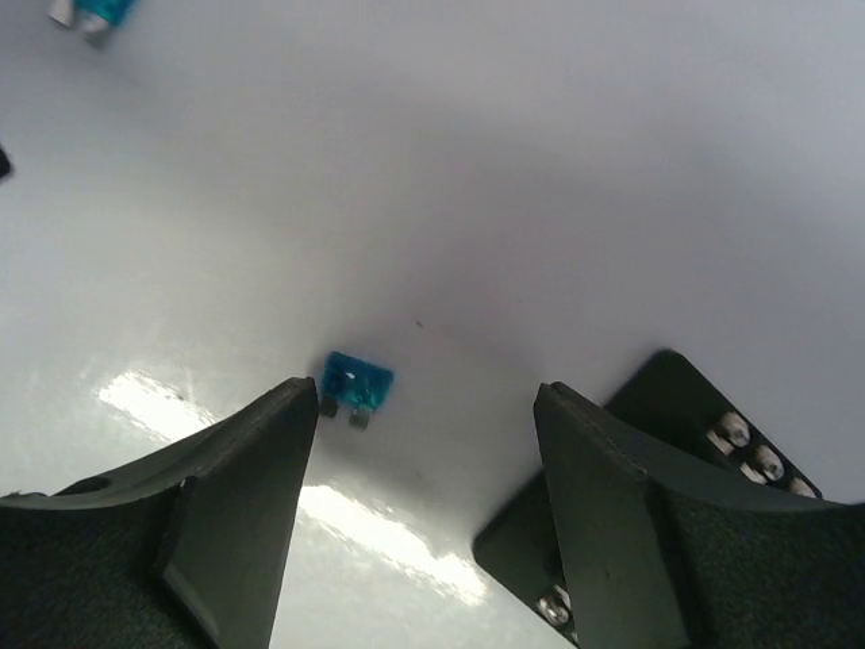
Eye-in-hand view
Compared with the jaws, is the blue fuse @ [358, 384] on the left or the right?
Left.
